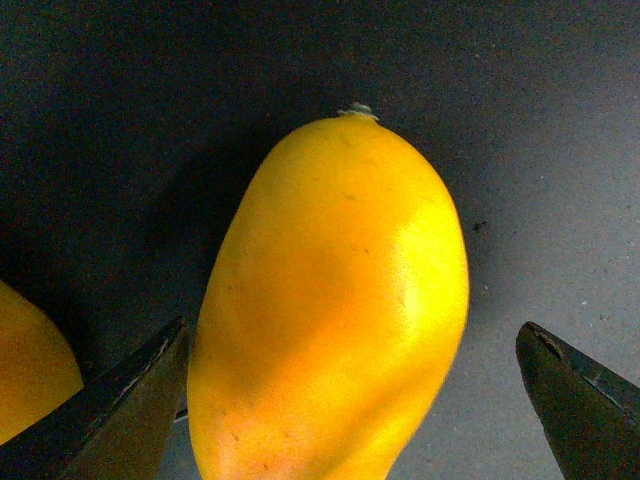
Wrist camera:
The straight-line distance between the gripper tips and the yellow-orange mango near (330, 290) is 28 mm.
